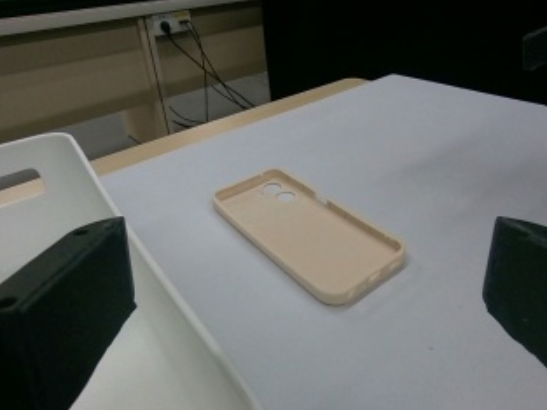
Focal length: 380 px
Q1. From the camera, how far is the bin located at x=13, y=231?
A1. 283mm.

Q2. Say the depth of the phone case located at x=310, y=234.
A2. 314mm.

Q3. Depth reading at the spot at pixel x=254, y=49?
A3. 1880mm.

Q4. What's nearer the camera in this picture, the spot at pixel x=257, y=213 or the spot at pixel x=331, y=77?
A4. The spot at pixel x=257, y=213.

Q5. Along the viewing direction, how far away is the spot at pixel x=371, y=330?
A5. 230mm.

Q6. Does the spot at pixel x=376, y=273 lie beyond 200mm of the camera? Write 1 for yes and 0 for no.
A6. 1

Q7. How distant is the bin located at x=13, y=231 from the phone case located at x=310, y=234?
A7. 227mm.

